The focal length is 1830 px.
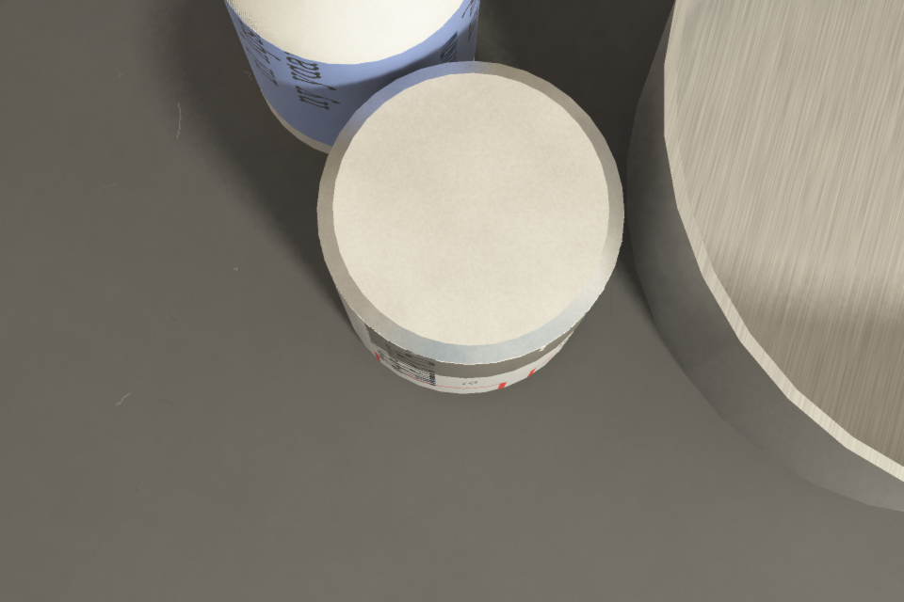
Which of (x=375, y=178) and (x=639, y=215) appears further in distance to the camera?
(x=639, y=215)

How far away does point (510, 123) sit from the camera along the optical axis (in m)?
0.439

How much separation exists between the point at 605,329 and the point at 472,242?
0.118 metres

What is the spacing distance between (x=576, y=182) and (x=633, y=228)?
0.101 m

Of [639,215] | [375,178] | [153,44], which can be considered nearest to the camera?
[375,178]

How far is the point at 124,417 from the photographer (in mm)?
540

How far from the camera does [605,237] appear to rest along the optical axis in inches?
17.17

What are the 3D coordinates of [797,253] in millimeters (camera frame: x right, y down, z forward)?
(102, -14, 543)

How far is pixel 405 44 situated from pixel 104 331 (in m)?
0.161

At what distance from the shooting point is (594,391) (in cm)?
54.2

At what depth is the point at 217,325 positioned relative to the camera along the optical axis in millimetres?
543

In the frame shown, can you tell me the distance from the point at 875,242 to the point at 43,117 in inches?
9.90

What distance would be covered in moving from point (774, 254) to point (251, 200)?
0.513 ft

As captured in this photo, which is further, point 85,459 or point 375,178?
point 85,459

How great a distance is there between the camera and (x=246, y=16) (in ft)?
1.397

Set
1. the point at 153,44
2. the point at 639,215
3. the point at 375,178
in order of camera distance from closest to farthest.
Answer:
1. the point at 375,178
2. the point at 639,215
3. the point at 153,44

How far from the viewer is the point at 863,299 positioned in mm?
542

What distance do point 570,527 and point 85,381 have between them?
149 mm

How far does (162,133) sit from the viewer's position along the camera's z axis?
1.805 ft

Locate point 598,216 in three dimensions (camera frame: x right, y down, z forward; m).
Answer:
(0.035, -0.020, 0.437)

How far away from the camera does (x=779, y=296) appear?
54.2cm

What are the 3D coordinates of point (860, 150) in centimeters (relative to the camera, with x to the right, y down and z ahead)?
(12.2, -4.5, 54.7)

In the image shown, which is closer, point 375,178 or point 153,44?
point 375,178
